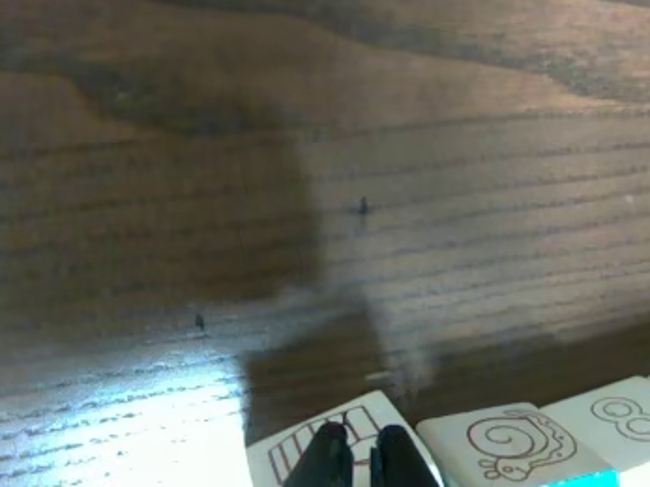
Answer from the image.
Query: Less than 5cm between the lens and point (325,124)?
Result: No.
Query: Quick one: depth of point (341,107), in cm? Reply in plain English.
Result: From where the picture was taken, point (341,107) is about 11.8cm away.
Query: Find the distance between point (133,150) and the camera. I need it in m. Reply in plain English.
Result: The distance between the lens and point (133,150) is 0.110m.
